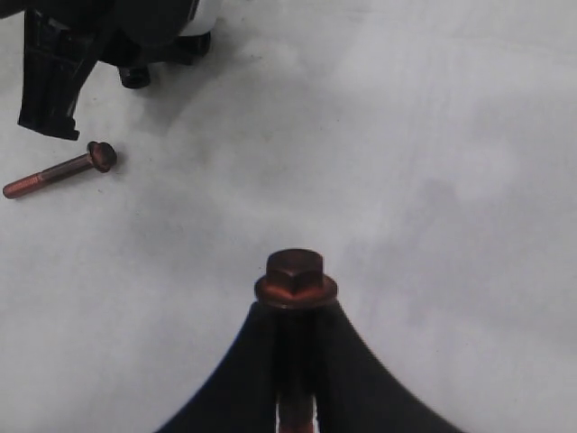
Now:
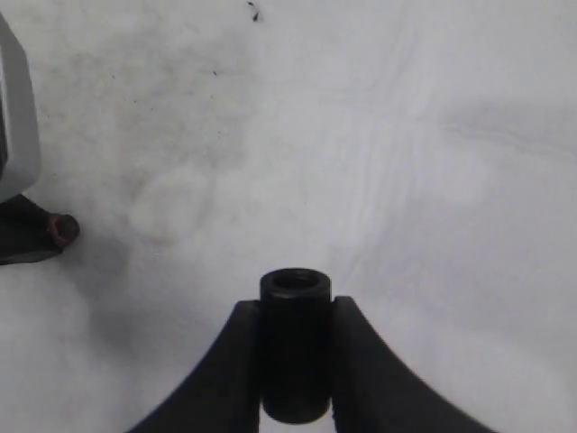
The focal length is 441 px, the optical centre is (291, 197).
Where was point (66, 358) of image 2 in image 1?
[114, 272]
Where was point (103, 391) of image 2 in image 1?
[149, 302]
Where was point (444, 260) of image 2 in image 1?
[483, 175]
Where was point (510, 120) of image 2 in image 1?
[552, 33]
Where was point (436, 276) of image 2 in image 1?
[475, 192]
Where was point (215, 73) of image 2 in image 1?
out of view
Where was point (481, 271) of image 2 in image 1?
[522, 186]
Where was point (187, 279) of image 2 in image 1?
[226, 198]
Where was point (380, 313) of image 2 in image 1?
[418, 228]
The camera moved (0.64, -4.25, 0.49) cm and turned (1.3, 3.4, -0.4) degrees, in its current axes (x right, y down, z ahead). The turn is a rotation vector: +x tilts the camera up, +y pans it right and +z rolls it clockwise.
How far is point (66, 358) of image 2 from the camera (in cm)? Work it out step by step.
Same point in image 1: (114, 272)
Lens distortion: small
Without the rotation = (114, 272) rotated by (-1.3, -3.4, 0.4) degrees = (81, 283)
Disparity in y = 283 - 358 = -75 px
Pixels from centre = 283 - 197 = 86 px
Depth = (focal length · move down - pixels from centre · move ahead) / disparity = (441 · (-4.25) - 86 · 0.49) / (-75) = (-1874.25 - 42.14) / (-75) = -1916.39 / (-75) = 25.6 cm
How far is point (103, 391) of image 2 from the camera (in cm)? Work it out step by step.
Same point in image 1: (149, 302)
Lens distortion: small
Without the rotation = (149, 302) rotated by (-1.3, -3.4, 0.4) degrees = (118, 314)
Disparity in y = 314 - 391 = -77 px
Pixels from centre = 314 - 197 = 117 px
Depth = (focal length · move down - pixels from centre · move ahead) / disparity = (441 · (-4.25) - 117 · 0.49) / (-77) = (-1874.25 - 57.33) / (-77) = -1931.58 / (-77) = 25.1 cm
